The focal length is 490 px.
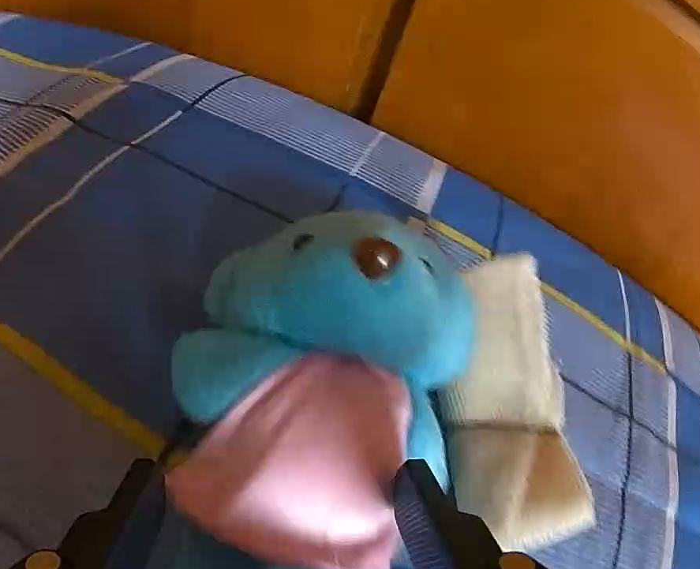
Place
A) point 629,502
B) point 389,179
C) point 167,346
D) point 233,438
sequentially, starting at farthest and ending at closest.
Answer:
point 389,179 → point 629,502 → point 167,346 → point 233,438

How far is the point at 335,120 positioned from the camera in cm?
27.4

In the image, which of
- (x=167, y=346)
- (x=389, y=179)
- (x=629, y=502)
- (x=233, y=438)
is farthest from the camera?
(x=389, y=179)

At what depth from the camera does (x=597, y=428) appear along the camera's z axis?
0.193 m

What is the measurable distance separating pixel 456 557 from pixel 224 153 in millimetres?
200

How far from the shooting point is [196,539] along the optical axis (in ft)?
0.328

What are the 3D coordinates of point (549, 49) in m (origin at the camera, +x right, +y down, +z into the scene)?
(0.119, -0.137, 0.241)

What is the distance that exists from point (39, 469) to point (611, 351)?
25.7 centimetres

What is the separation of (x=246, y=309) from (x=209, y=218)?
3.18 inches

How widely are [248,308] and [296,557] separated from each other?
64mm

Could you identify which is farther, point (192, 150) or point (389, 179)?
point (389, 179)

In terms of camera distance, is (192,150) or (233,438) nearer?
(233,438)

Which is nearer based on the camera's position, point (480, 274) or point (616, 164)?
point (480, 274)

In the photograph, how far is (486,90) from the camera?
0.893 ft

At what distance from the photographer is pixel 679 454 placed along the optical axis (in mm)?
202

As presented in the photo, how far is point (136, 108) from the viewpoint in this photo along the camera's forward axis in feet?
0.737

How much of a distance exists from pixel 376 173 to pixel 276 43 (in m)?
0.125

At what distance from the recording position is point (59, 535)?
101 millimetres

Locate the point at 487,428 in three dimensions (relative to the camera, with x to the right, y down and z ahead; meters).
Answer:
(0.047, 0.047, 0.155)

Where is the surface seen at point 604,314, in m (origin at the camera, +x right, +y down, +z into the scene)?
(0.144, 0.013, 0.246)

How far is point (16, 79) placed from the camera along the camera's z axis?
21.9 centimetres

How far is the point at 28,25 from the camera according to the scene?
0.890ft
